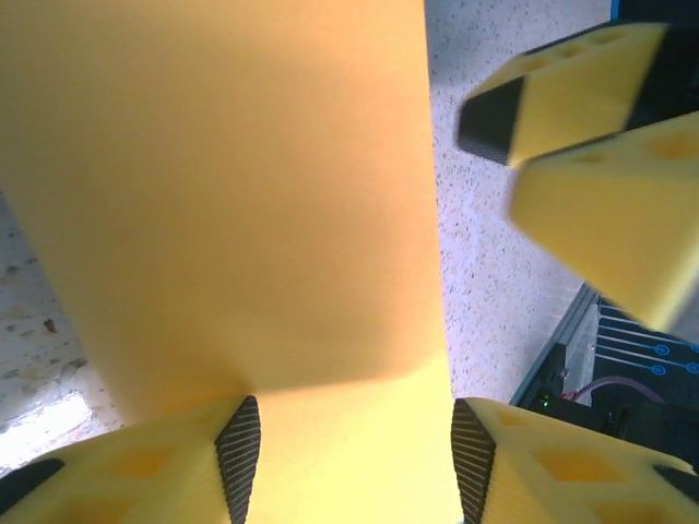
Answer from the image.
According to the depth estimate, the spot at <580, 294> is 53.7 cm from the camera.
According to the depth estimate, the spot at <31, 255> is 9.1 cm from the camera.
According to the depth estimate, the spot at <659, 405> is 34.9 cm from the camera.
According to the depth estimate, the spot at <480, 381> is 31.1 cm from the camera.
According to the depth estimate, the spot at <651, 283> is 8.1 cm from the camera.
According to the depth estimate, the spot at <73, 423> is 10.3 cm from the camera.
